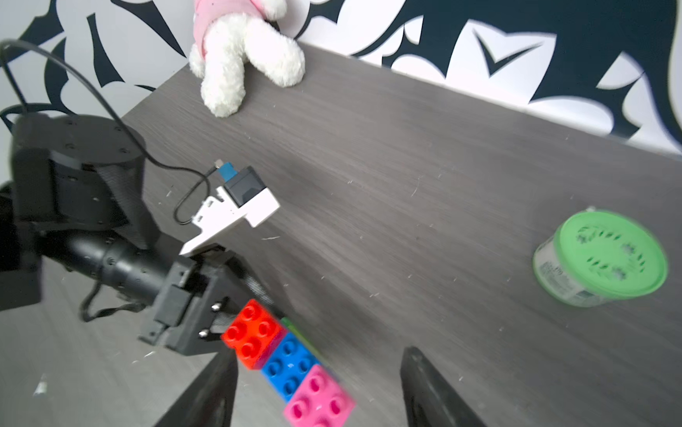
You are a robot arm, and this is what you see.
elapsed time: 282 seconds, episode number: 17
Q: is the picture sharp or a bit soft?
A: It looks a bit soft, though the main objects are still easy to make out.
Q: Give me the range from the camera to the pink brick at x=318, y=403. Use cm.
A: 15.5 centimeters from the camera.
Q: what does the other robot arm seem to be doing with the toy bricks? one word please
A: holding
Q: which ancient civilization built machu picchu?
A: the inca
Q: Where along the depth axis is the spot at pixel x=274, y=13, counting from the camera? Use cm.
A: It's 46.7 centimeters away.
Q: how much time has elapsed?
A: 282 seconds have elapsed.
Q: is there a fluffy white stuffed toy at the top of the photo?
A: yes, there is
